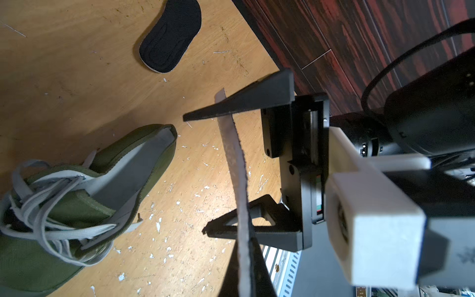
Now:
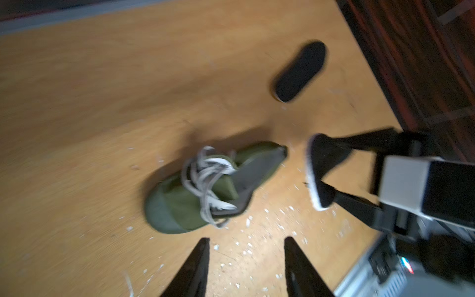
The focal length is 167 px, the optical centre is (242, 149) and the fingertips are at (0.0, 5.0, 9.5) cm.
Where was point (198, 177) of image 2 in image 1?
[23, 214]
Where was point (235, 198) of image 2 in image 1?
[109, 214]
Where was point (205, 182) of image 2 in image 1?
[37, 216]
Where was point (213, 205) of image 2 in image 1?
[79, 238]
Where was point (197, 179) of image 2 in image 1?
[22, 217]
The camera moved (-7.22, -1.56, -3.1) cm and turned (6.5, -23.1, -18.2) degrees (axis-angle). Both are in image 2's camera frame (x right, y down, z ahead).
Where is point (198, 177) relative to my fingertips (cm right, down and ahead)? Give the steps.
Same point in image 1: (23, 214)
Lens distortion: small
Corrected for the turn = (23, 214) rotated by (-6.5, 23.1, 18.2) degrees = (136, 169)
Shift in x = 136 − 198 = -62 px
Pixels from centre = 136 − 242 = -106 px
Depth = (focal length × move right − pixels from centre × move ahead) / shift = (167 × (-7.22) − (-106) × (-3.1)) / (-62) = (-1205.74 − 328.6) / (-62) = -1534.34 / (-62) = 24.7 cm
Right of the camera ≈ -6.5 cm
Down from the camera ≈ 3.9 cm
From the fingertips = (right, down, depth) − fingertips = (-6.5, 3.9, 24.7) − (0.0, 5.0, 9.5) = (-6.5, -1.1, 15.2) cm
Is that point where the fingertips would close? no
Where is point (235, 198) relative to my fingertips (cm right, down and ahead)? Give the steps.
Same point in image 1: (109, 214)
Lens distortion: small
Corrected for the turn = (109, 214) rotated by (-6.5, 23.1, 18.2) degrees = (180, 192)
Shift in x = 180 − 235 = -55 px
Pixels from centre = 180 − 242 = -62 px
Depth = (focal length × move right − pixels from centre × move ahead) / shift = (167 × (-7.22) − (-62) × (-3.1)) / (-55) = (-1205.74 − 192.2) / (-55) = -1397.94 / (-55) = 25.4 cm
Right of the camera ≈ -1.0 cm
Down from the camera ≈ 7.0 cm
From the fingertips = (right, down, depth) − fingertips = (-1.0, 7.0, 25.4) − (0.0, 5.0, 9.5) = (-1.0, 2.0, 15.9) cm
Is that point where the fingertips would close? no
